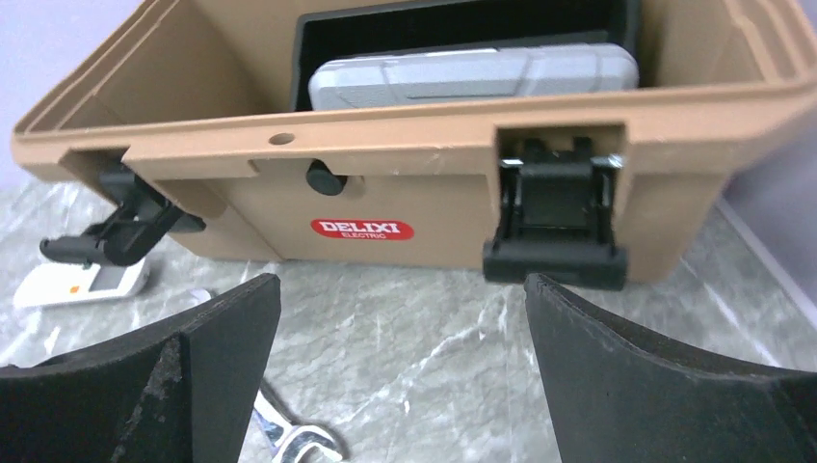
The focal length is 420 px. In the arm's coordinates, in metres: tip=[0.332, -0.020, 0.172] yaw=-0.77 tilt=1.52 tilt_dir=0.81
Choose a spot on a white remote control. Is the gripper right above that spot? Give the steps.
White remote control: pixel (61, 284)
Going straight down, the gripper lands at: (467, 405)
Offset right in the image ≈ -0.395 m
Offset up in the image ≈ 0.131 m
Image right, in the arm's axes = (cos(yaw), sin(yaw)) = (cos(-0.77), sin(-0.77)) = (0.718, -0.696)
Image up, in the arm's axes = (-sin(yaw), cos(yaw)) = (0.696, 0.718)
Move = offset right · image right + offset up · image up = -0.395 · (0.718, -0.696) + 0.131 · (0.696, 0.718) = (-0.192, 0.369) m
Goal = tip + move = (0.332, -0.020) + (-0.192, 0.369) = (0.140, 0.349) m
Length of the move = √((-0.192)² + 0.369²) = 0.416 m
Lined up (within 0.02 m)? 0.416 ≥ 0.02, so no
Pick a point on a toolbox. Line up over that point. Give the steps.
Toolbox: pixel (557, 185)
Going straight down, the gripper lands at: (467, 405)
Offset right in the image ≈ 0.064 m
Offset up in the image ≈ 0.049 m
Image right, in the arm's axes = (cos(yaw), sin(yaw)) = (cos(-0.77), sin(-0.77)) = (0.718, -0.696)
Image up, in the arm's axes = (-sin(yaw), cos(yaw)) = (0.696, 0.718)
Move = offset right · image right + offset up · image up = 0.064 · (0.718, -0.696) + 0.049 · (0.696, 0.718) = (0.080, -0.009) m
Goal = tip + move = (0.332, -0.020) + (0.080, -0.009) = (0.412, -0.029) m
Length of the move = √(0.080² + (-0.009)²) = 0.081 m
Lined up before moving (within 0.02 m)? 0.081 ≥ 0.02, so no
